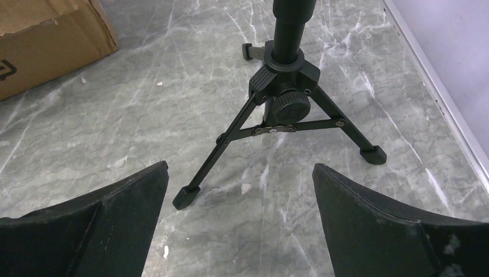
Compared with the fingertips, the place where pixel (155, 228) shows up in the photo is lower.
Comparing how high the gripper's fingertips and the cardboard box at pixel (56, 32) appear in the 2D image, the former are lower.
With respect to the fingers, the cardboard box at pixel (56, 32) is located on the left.
